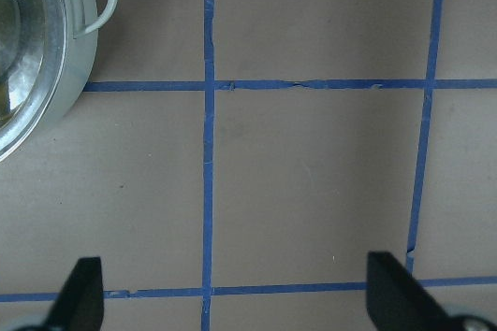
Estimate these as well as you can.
Q1. For alignment with the pot at [80, 60], how should the TCP move sideways and vertically in the tool frame?
a. 0.11 m left; 0.07 m down
b. 0.11 m left; 0.07 m up
c. 0.11 m right; 0.07 m down
d. 0.11 m right; 0.07 m up
A1. b. 0.11 m left; 0.07 m up

Q2. Approach-axis distance from fingertips to the pot at [80, 60], please.
a. 1.40 m
b. 0.20 m
c. 0.73 m
d. 0.38 m
A2. b. 0.20 m

